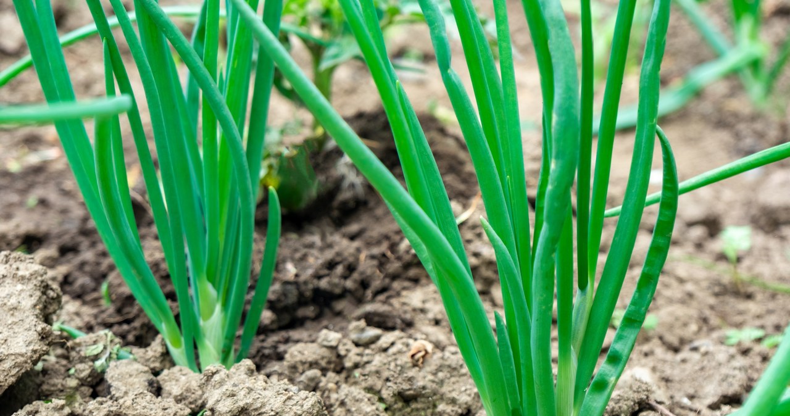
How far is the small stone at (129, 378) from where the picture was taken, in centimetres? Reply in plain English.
47 cm from the camera.
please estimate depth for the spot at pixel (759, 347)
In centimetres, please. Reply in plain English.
I'd say 54 cm.
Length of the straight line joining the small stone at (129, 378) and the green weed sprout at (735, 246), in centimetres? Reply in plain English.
Somewhere around 38 cm.
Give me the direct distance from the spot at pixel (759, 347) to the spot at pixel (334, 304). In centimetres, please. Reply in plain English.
Just about 24 cm.
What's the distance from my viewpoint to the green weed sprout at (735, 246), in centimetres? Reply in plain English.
Depth: 61 cm.
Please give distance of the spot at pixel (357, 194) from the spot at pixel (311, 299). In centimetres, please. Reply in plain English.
The distance is about 10 cm.
